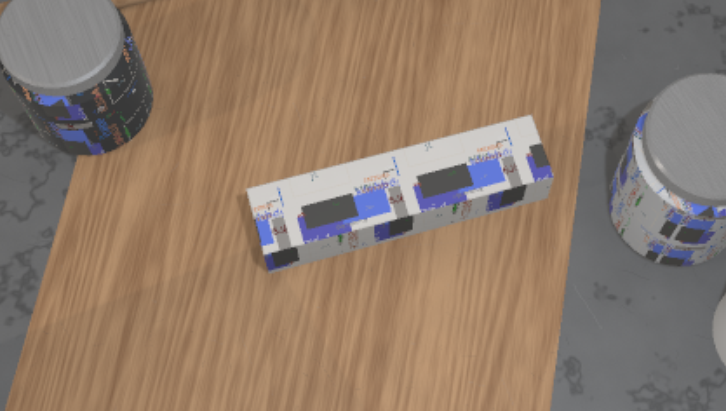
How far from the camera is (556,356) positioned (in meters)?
0.768

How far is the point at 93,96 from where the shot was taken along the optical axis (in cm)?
75.0

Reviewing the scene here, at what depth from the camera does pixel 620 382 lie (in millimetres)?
761

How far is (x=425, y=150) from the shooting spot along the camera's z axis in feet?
2.553

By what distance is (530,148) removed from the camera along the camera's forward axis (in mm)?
777

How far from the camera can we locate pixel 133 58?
76.7 centimetres

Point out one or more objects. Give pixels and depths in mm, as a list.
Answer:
- jar (695, 168): 688 mm

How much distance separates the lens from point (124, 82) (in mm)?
765

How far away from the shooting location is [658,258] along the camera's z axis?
77.6 cm
